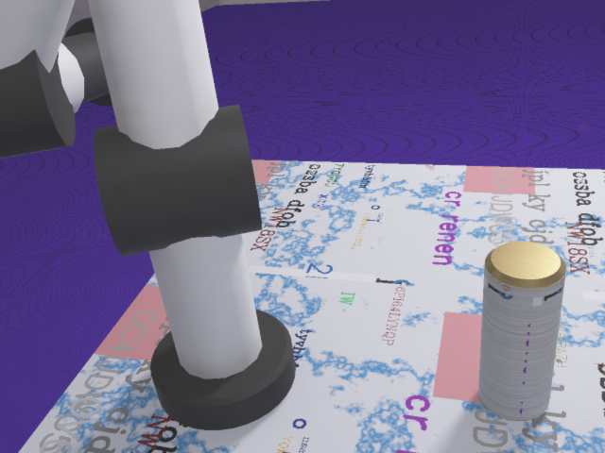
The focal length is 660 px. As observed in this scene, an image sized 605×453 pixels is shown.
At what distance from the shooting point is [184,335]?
19.90 inches

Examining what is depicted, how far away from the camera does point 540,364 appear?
0.466 m

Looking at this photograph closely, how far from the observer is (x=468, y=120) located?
2770 millimetres

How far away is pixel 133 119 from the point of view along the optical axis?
42.4 centimetres

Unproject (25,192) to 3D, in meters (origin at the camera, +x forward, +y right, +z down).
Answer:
(2.636, -1.111, -0.134)

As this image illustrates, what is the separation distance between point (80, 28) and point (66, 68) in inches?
4.15

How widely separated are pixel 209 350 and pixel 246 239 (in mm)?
265

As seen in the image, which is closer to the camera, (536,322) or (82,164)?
(536,322)

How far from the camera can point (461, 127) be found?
2714 millimetres

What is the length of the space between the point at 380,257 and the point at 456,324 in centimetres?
13.0

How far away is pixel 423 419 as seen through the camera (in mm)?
510

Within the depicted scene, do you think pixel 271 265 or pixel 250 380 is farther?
pixel 271 265

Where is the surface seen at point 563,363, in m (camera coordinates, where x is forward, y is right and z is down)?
(0.544, 0.216, 0.114)

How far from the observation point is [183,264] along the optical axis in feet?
1.525

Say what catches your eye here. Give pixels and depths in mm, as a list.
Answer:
- can (520, 328): 448 mm

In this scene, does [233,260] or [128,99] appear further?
[233,260]

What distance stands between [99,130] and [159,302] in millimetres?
272

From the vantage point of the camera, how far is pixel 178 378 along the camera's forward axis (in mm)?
528
